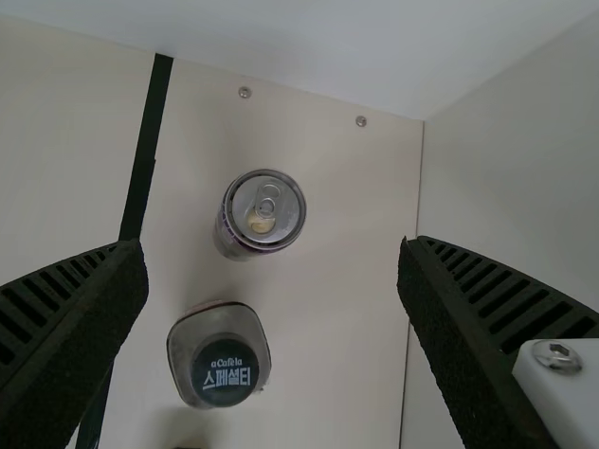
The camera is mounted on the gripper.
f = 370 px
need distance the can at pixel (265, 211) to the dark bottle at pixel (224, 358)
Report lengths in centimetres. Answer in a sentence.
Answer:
From the can at pixel (265, 211) to the dark bottle at pixel (224, 358) it is 9.3 centimetres.
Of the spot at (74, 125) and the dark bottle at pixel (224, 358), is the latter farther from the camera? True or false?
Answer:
false
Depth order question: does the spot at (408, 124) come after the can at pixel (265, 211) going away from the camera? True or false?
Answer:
true
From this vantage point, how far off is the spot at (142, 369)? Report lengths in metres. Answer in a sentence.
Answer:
In this image, the depth of the spot at (142, 369) is roughly 0.345 metres.
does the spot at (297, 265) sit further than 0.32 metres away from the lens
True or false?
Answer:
true
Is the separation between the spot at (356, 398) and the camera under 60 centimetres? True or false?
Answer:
true
